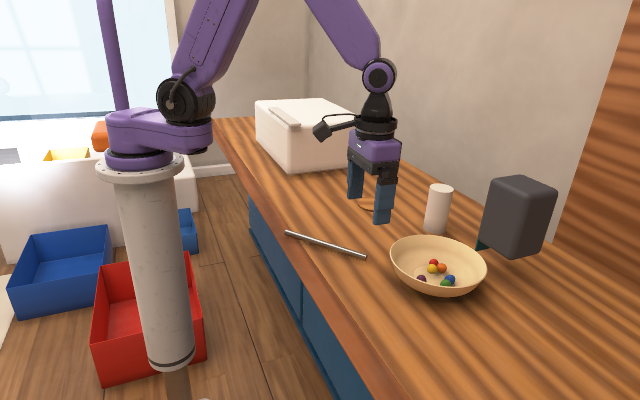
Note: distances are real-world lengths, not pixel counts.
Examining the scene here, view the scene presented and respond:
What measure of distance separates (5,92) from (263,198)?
8.056 feet

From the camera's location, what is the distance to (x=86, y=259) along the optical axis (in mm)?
2164

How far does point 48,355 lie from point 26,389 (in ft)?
0.518

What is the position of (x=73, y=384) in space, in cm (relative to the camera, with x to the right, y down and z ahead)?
(-90.8, 68.0, 144.9)

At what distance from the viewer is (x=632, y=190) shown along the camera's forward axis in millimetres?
1025

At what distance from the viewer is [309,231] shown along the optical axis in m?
1.030

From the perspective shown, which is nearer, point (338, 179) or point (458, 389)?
point (458, 389)

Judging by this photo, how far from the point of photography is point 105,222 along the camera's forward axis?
2196mm

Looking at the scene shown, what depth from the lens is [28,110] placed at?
267.7cm

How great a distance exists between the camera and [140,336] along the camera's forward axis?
1.402 meters

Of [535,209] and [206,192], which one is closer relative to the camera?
[535,209]

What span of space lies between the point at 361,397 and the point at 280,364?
1.715 ft

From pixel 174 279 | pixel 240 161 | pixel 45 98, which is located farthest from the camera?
pixel 45 98

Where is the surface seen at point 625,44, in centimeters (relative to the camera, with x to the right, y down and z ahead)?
(77.3, -39.3, 99.4)

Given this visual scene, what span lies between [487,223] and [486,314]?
0.617 feet

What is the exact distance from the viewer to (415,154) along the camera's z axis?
6.980 feet

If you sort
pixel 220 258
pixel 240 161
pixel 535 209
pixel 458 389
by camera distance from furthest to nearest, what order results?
pixel 220 258 > pixel 240 161 > pixel 535 209 > pixel 458 389

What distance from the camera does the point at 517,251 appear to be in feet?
2.570

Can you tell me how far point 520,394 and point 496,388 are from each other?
3.4 cm

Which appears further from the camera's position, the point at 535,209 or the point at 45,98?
the point at 45,98

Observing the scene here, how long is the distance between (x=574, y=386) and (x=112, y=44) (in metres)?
1.107

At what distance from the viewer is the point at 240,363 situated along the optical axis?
1.563 metres

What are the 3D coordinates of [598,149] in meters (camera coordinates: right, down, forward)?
(0.772, -0.140, 1.089)
